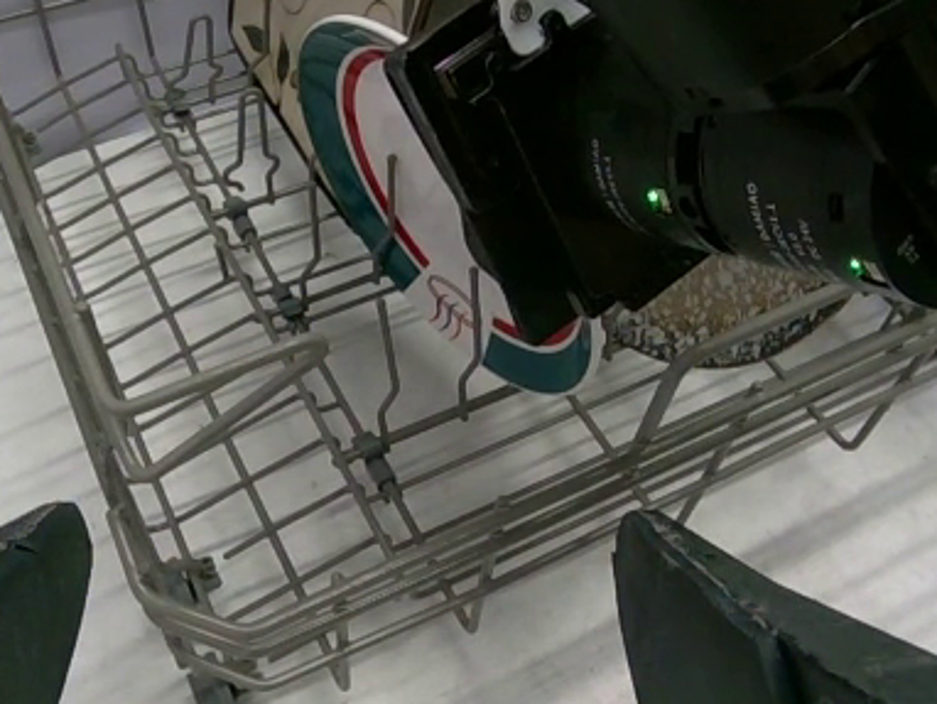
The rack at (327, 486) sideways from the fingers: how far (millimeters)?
24 millimeters to the left

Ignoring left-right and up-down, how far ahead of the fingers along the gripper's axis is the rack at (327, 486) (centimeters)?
about 21.0 centimeters

